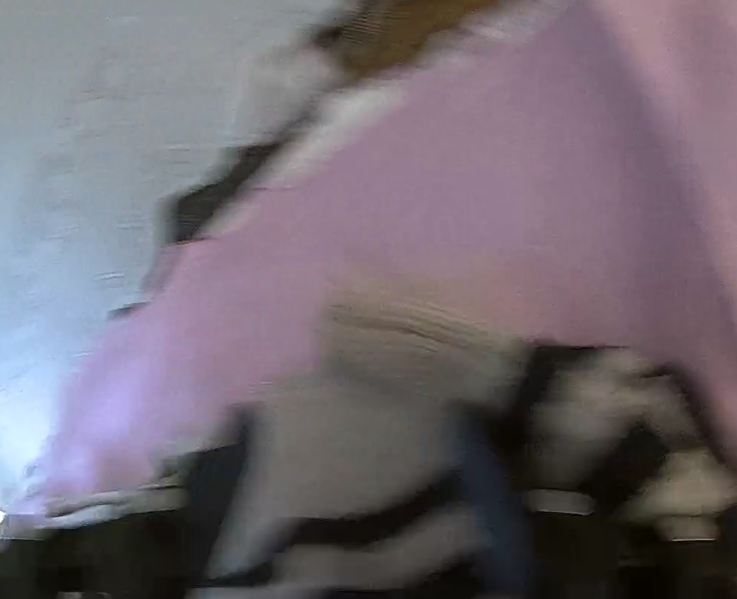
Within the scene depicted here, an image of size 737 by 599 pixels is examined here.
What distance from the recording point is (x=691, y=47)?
0.091 m

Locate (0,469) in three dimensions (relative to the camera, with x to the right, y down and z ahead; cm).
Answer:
(-141.9, 66.5, 126.4)

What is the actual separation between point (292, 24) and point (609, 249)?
0.322 metres

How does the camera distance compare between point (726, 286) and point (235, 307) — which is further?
point (235, 307)

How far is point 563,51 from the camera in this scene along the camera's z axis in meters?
0.133

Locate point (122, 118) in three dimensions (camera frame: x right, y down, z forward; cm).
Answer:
(-25.7, -19.0, 40.6)

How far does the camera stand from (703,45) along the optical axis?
8.9 centimetres

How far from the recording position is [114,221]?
503mm

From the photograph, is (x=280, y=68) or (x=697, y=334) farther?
(x=280, y=68)

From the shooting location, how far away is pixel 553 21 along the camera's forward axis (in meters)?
0.140

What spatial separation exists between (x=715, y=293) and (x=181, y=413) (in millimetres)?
277

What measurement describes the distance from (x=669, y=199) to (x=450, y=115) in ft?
0.353

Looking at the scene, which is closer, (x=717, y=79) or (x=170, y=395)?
(x=717, y=79)

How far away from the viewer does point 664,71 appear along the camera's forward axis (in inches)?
3.76

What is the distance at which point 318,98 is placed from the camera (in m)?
0.376

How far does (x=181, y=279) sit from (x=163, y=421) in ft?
0.427

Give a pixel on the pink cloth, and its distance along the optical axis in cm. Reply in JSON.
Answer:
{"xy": [654, 238], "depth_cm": 9.4}

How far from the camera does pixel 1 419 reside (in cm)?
77.3
